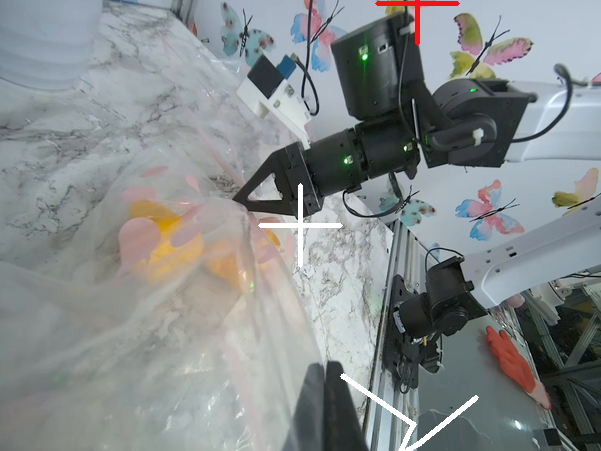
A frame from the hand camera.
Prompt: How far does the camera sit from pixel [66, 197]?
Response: 269 millimeters

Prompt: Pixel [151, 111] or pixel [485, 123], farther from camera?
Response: Pixel [151, 111]

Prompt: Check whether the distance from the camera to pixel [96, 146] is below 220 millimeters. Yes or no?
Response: No

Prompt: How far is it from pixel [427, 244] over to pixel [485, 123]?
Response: 578 millimeters

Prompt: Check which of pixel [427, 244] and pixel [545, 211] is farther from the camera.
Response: Pixel [427, 244]

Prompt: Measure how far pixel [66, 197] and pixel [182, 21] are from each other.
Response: 542 millimeters

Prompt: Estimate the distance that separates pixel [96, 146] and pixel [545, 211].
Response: 843 millimeters

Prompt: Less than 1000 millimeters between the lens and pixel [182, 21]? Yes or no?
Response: Yes

